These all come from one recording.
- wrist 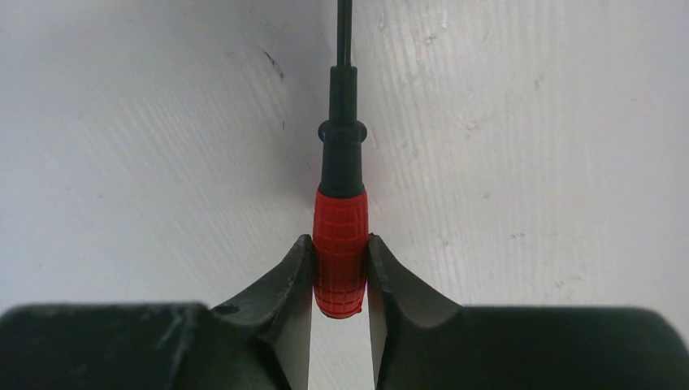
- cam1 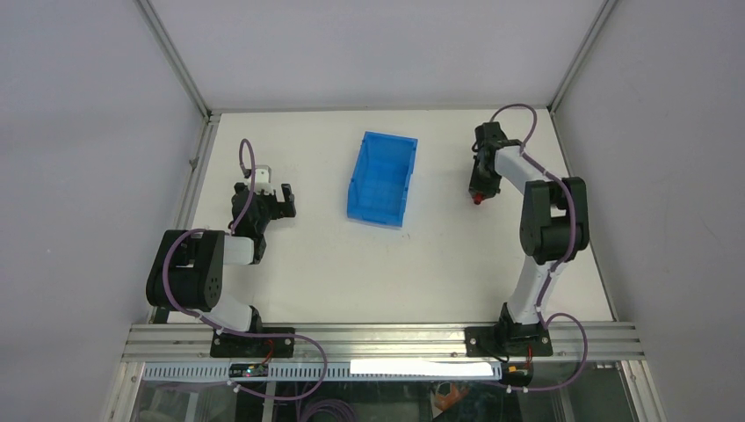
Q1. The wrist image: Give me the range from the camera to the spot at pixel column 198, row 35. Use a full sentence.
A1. The estimated depth of the spot at pixel column 198, row 35 from the camera is 12.5cm.

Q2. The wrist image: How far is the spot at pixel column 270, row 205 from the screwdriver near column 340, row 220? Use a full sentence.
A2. The 3D distance between the spot at pixel column 270, row 205 and the screwdriver near column 340, row 220 comes to 4.9cm.

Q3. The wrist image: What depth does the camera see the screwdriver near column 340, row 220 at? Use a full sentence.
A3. The distance from the camera to the screwdriver near column 340, row 220 is 12.4cm.

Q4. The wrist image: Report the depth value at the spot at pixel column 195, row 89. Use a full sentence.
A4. As far as I can tell, the spot at pixel column 195, row 89 is 13.4cm from the camera.

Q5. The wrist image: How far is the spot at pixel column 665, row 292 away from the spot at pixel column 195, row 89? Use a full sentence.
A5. The distance separating the spot at pixel column 665, row 292 and the spot at pixel column 195, row 89 is roughly 26.5cm.

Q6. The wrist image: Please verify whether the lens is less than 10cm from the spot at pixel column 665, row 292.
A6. No

